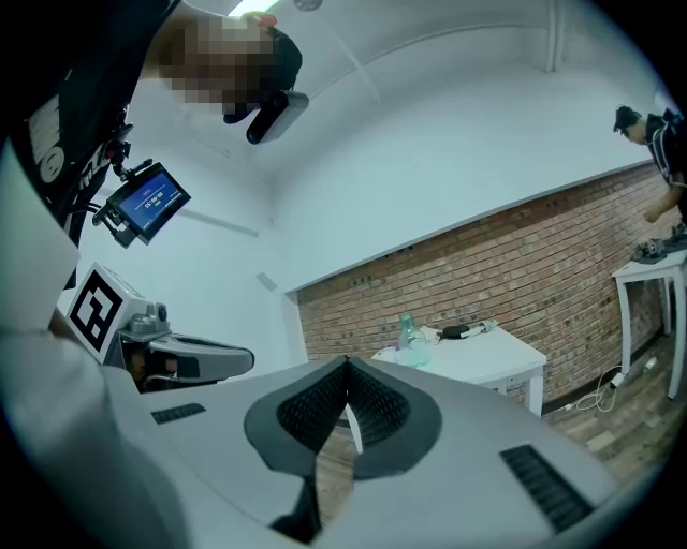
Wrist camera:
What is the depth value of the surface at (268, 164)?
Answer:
189.8 centimetres
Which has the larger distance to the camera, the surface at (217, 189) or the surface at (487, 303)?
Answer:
The surface at (217, 189)
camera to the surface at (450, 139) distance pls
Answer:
90.1 centimetres
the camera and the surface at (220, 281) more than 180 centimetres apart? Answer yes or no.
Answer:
No
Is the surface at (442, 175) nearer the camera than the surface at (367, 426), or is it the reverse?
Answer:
The surface at (367, 426)
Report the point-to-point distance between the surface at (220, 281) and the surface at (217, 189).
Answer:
103.2 centimetres
